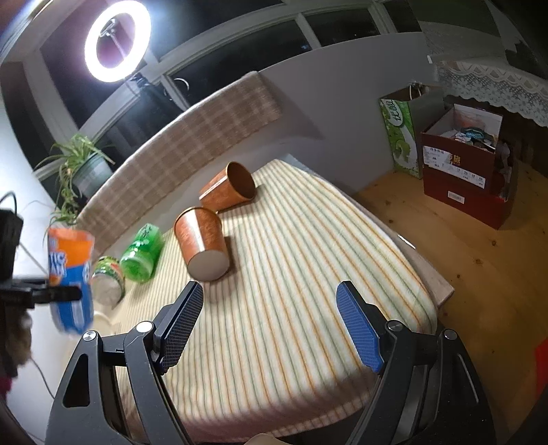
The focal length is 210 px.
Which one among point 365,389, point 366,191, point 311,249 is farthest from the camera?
point 366,191

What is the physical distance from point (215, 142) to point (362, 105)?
0.386 m

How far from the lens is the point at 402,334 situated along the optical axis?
0.206ft

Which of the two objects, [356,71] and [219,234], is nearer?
[219,234]

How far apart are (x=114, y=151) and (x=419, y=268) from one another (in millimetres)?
1381

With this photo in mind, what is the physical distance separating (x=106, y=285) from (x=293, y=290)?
0.365 metres

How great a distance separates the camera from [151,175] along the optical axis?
1.313 ft

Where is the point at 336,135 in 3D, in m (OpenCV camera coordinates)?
(0.167, -0.233, 0.477)

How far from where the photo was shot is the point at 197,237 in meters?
0.225

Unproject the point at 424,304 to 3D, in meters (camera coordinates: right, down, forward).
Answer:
(0.107, 0.054, 0.110)

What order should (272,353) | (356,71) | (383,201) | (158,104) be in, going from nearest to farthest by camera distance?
(272,353)
(356,71)
(158,104)
(383,201)

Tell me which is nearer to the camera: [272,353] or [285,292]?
[272,353]

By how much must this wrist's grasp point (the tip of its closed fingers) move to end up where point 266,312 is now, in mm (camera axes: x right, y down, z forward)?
(-4, 38, 48)

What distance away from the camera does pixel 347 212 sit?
8.34 inches

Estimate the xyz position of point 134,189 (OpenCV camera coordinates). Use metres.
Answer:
(-0.308, -0.086, 0.401)

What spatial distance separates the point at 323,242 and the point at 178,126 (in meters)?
0.366

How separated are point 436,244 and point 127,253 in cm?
60.3

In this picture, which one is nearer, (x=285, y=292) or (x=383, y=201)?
(x=285, y=292)

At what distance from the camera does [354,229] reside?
193 mm

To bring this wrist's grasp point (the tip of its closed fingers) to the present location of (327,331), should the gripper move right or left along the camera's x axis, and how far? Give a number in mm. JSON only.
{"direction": "right", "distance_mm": 42}

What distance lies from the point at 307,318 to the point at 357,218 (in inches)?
4.25

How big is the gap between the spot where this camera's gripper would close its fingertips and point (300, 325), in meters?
0.053

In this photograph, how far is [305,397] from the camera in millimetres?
110

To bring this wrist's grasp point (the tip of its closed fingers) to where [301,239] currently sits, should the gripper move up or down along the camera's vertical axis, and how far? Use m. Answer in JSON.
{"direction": "up", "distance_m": 0.024}

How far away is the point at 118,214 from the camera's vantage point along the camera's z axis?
0.416 meters

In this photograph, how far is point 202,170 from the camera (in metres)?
0.434

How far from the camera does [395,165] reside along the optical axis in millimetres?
562
